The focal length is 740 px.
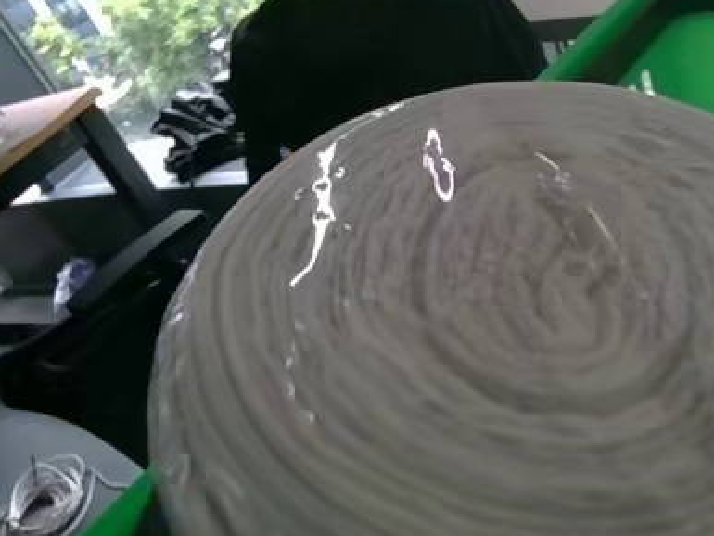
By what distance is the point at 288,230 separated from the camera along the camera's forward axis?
7.0cm

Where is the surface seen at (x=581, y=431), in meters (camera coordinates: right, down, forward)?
(0.020, 0.015, 0.065)

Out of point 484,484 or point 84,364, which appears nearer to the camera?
point 484,484

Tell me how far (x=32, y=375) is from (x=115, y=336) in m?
0.105

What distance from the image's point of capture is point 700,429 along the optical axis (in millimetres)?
62

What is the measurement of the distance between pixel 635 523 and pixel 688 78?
12.46 inches

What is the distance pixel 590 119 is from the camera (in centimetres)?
7.7

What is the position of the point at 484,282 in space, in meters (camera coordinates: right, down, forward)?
(0.012, 0.001, 0.066)

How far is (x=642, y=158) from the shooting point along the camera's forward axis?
72 mm

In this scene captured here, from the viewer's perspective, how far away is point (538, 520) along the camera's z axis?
0.206 ft

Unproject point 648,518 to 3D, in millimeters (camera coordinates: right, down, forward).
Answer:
(25, 22, 61)

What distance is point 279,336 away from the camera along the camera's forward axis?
2.68 inches

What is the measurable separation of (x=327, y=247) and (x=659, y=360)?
3.2cm

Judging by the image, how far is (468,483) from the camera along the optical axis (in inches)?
2.56

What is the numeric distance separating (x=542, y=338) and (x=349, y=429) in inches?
0.77

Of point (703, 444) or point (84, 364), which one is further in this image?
point (84, 364)

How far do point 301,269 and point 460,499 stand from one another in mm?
25

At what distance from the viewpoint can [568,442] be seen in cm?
6.5

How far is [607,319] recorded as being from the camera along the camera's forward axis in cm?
6.4

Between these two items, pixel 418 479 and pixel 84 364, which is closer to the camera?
pixel 418 479

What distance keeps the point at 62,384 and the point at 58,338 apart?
56 millimetres
